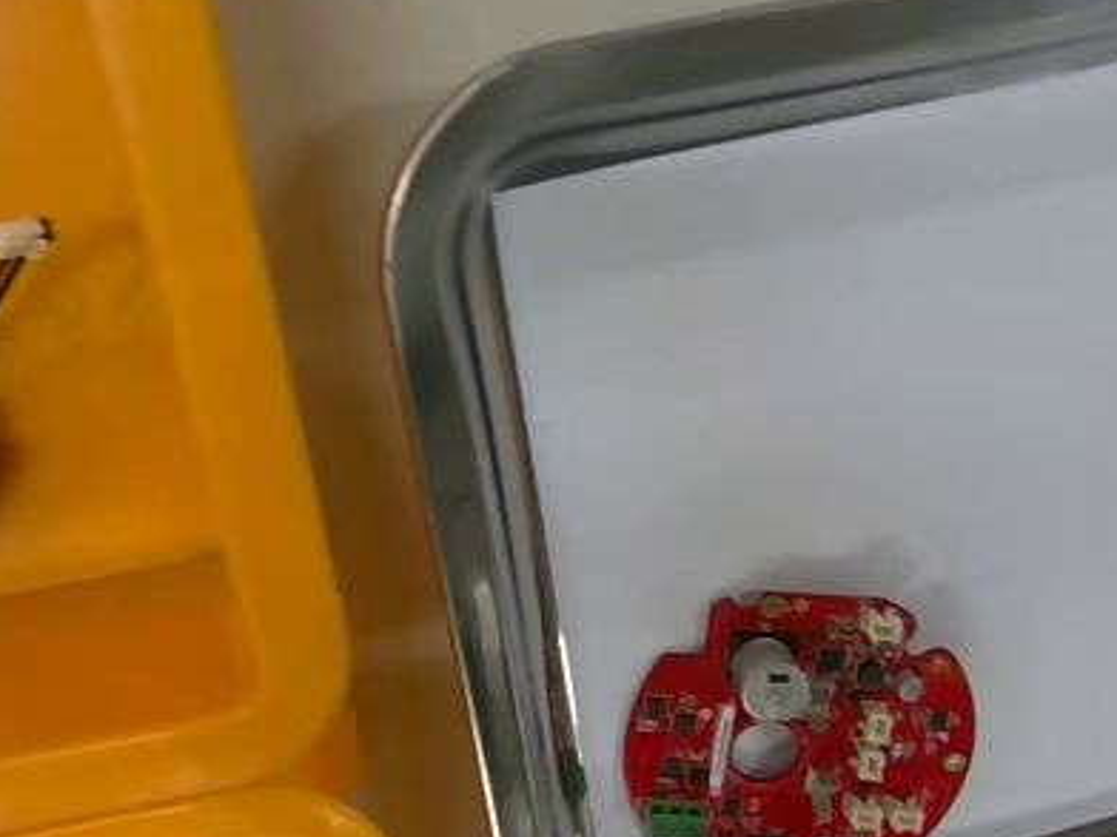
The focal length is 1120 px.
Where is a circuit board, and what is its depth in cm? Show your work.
Pixel: (836, 733)
Edge pixels: (627, 720), (966, 766)
Span in the image = √((966 - 627)² + (766 - 720)²) = 342 px
Real span ≈ 9.1 cm
Distance = focal length · real span / span in the image = 1120 · 9.1 / 342 = 29.8 cm
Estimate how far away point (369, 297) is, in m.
0.239
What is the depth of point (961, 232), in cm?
25.2
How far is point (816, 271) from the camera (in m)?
0.250
